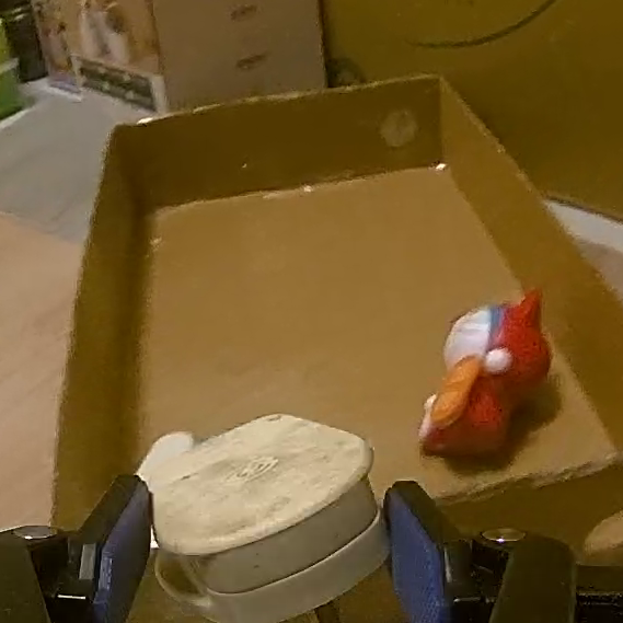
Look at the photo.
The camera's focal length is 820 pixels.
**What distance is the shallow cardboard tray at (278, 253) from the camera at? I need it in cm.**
47.7 centimeters

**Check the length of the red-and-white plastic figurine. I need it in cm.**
6.7 centimeters

